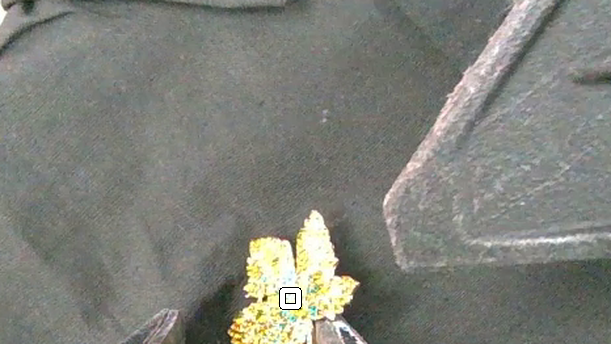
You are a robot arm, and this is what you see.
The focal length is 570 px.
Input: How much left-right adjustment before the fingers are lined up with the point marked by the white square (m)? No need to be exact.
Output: That's 0.01 meters right.
